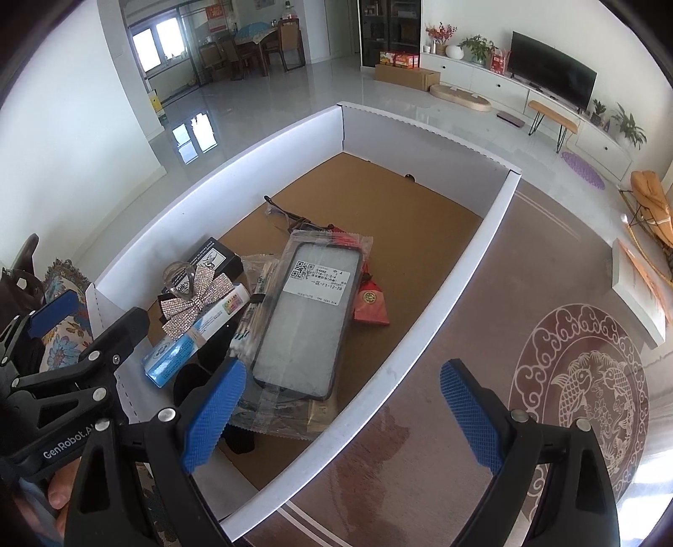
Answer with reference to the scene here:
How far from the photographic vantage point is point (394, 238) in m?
0.330

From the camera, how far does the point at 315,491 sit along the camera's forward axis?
0.191m

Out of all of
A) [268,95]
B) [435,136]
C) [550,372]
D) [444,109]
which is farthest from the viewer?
[268,95]

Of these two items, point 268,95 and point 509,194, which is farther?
point 268,95

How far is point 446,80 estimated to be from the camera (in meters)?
1.903

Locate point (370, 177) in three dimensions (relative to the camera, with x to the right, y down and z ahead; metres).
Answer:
(0.050, -0.184, 0.397)

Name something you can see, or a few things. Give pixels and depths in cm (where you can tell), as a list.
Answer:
- box floor [400,211]: 35.5 cm
- bagged phone case [311,320]: 23.6 cm
- round fish emblem [581,396]
- red packet [370,303]: 26.0 cm
- rhinestone bow hair clip [194,299]: 22.8 cm
- blue-white box [194,337]: 22.7 cm

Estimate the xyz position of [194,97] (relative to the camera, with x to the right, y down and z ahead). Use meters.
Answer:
(-2.260, -2.965, 2.713)

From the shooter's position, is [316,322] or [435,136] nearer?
[316,322]

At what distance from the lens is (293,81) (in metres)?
2.405

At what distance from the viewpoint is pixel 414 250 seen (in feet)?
1.049

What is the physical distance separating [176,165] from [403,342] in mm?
2142

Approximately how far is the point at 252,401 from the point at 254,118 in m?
2.393

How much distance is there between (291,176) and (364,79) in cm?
286.8

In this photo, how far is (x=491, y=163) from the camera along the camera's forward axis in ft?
0.876

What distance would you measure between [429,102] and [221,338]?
2.519 m

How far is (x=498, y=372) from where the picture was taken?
0.767 feet

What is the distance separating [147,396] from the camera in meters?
0.178
